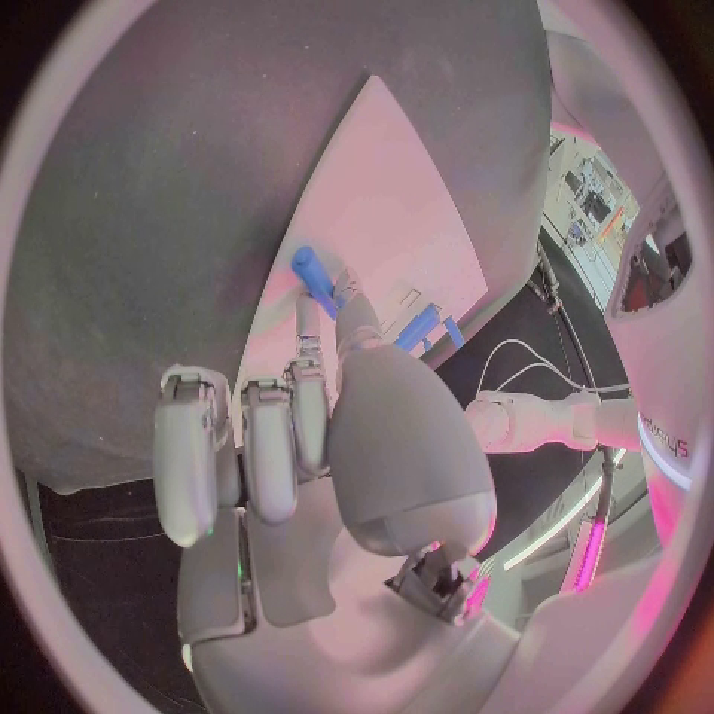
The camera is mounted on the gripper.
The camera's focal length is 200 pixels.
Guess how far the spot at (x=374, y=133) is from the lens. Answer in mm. 74 mm
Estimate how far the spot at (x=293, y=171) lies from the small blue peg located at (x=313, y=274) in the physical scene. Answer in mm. 47 mm
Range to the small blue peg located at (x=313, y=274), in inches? 4.4 in
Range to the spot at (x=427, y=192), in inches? 4.5 in
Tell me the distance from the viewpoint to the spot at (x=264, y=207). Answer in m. 0.083 m
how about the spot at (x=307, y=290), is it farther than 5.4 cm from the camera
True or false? true
